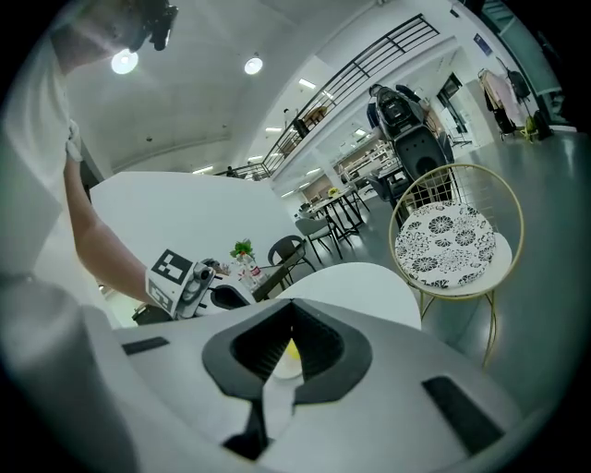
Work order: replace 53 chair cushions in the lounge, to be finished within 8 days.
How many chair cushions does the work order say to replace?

53 cushions

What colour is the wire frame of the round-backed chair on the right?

The chair's wire frame is gold.

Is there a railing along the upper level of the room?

Yes, a railing runs along the upper level.

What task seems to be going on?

Someone seems to be using hand-held grippers to pick up or handle a small item at a table.

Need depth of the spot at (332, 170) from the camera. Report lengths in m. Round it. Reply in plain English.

Along the camera's viewing axis, the spot at (332, 170) is 4.2 metres out.

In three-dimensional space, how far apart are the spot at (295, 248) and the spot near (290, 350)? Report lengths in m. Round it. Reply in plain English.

A straight line from the spot at (295, 248) to the spot near (290, 350) would be 1.8 metres long.

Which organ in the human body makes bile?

The liver

